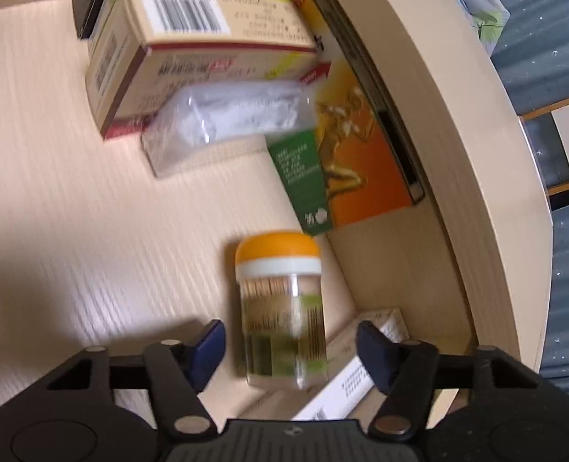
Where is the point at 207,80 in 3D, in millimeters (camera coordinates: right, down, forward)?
(-34, -67, 138)

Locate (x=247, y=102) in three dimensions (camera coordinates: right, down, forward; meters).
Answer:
(-0.017, -0.059, 0.148)

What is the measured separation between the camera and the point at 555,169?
104.9 cm

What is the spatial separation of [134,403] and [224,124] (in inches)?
4.82

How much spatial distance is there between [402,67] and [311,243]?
0.309ft

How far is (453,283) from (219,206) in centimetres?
13.4

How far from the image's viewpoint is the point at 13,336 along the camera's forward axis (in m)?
0.100

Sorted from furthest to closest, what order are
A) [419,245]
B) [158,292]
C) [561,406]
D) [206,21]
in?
[419,245] → [158,292] → [206,21] → [561,406]

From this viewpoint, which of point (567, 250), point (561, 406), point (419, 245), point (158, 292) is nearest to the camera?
point (561, 406)

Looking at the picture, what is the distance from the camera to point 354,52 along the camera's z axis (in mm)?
156

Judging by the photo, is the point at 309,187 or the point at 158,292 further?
the point at 309,187

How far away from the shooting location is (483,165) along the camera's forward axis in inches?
5.86

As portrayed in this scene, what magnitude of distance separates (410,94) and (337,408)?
15.8 cm

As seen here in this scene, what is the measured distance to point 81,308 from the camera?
12.1 centimetres

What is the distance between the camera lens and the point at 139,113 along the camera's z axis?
0.137 meters

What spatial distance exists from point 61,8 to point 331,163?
184 millimetres

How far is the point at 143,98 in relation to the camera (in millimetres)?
127

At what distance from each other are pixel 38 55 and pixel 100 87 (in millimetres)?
50

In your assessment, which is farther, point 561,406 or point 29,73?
point 29,73

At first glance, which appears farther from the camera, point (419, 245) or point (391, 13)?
point (419, 245)

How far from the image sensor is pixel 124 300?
133 mm

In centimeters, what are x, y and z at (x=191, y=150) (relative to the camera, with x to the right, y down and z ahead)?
(-3.9, -3.4, 13.7)

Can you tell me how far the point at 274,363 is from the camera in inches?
5.52
